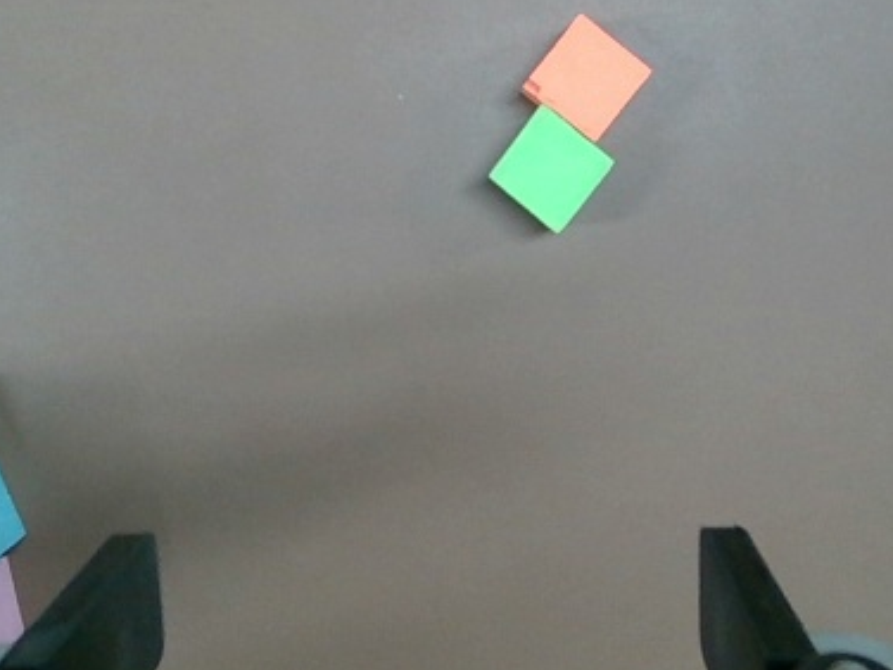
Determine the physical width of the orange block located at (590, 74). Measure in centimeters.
5.7

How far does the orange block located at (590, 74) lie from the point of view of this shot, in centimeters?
58.2

